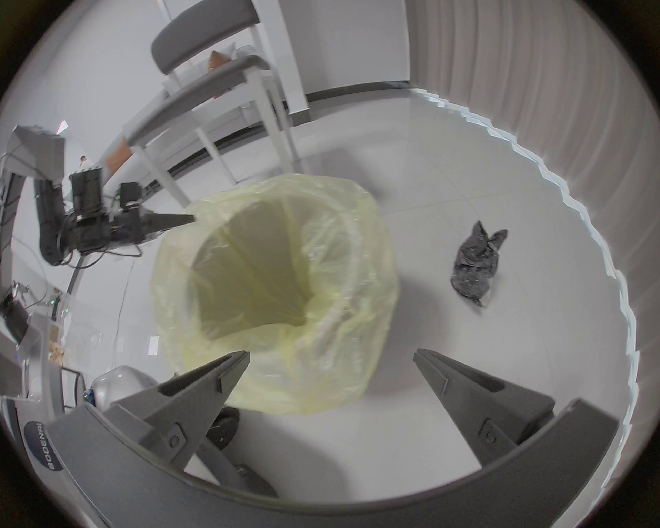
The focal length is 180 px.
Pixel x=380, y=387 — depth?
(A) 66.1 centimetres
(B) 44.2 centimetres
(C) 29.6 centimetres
C

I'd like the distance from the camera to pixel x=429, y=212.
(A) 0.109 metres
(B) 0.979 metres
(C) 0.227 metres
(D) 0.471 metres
D

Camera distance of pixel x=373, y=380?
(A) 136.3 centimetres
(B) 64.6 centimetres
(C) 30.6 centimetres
C

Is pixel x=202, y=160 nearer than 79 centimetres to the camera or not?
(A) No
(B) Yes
A

